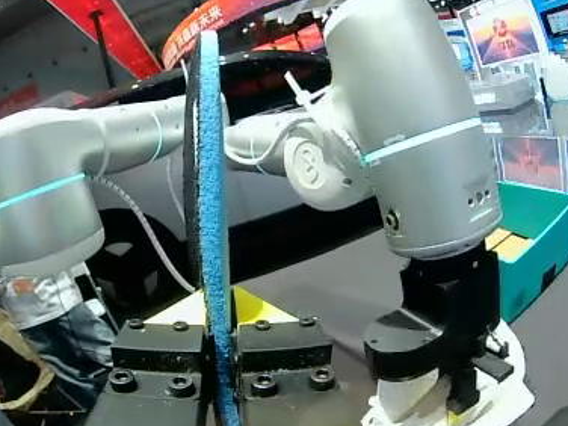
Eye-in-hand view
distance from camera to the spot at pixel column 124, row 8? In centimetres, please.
approximately 526.9cm

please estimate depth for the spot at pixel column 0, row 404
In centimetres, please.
approximately 97.3cm

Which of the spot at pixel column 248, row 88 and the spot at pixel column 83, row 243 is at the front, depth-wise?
the spot at pixel column 83, row 243

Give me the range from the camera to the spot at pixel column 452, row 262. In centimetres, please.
approximately 20.5cm

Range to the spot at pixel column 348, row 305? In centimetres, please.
approximately 73.6cm

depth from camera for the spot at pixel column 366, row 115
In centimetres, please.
approximately 21.2cm

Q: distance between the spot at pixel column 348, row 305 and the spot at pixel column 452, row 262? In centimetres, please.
approximately 56.2cm

